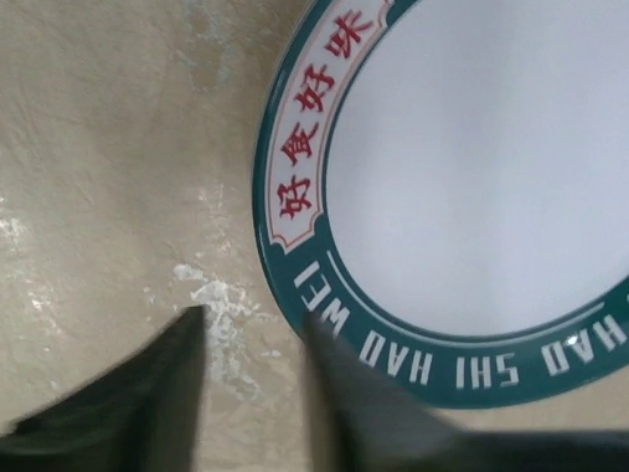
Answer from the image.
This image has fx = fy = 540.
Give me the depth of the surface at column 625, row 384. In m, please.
About 0.286 m.
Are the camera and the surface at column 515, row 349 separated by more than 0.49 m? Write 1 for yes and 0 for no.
0
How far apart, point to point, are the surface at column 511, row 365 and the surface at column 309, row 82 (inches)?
Approximately 5.8 in.
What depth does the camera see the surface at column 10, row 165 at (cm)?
17.5 cm from the camera.
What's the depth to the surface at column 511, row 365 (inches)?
Roughly 9.0 in.
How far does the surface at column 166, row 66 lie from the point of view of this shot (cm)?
17.1 cm or so.
